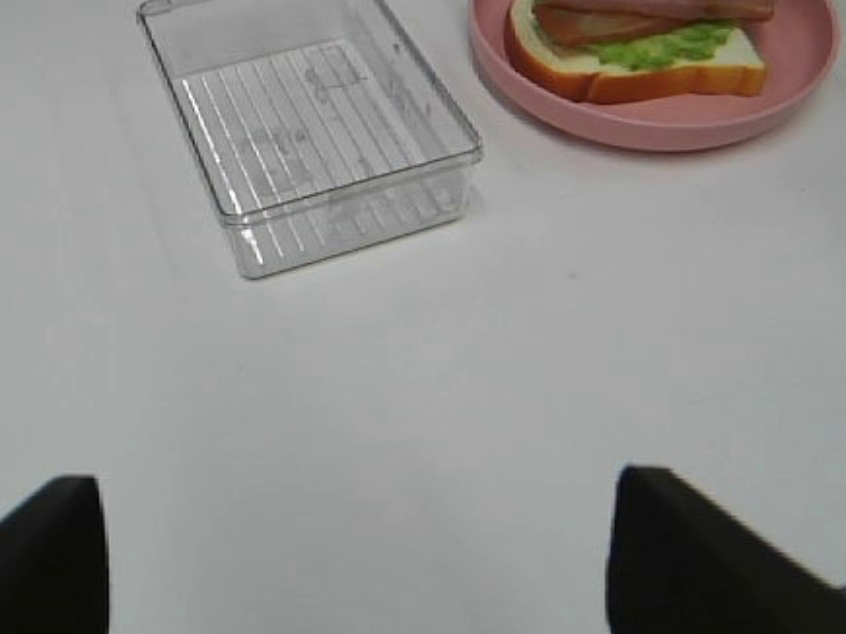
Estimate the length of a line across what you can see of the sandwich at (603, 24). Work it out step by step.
True span ~ 13.6 cm
Opposite edges: (509, 16), (749, 38)
Span in the image = sqrt((749 - 509)**2 + (38 - 16)**2) = 241 px
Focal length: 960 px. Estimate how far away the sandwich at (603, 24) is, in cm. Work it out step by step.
Depth = focal length * true span / span in the image = 960 * 13.6 / 241 = 54.2 cm
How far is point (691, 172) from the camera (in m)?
0.518
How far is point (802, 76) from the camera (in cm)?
54.2
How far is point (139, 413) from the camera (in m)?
0.425
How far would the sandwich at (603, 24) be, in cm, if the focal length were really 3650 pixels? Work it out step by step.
Depth = focal length * true span / span in the image = 3650 * 13.6 / 241 = 206.0 cm
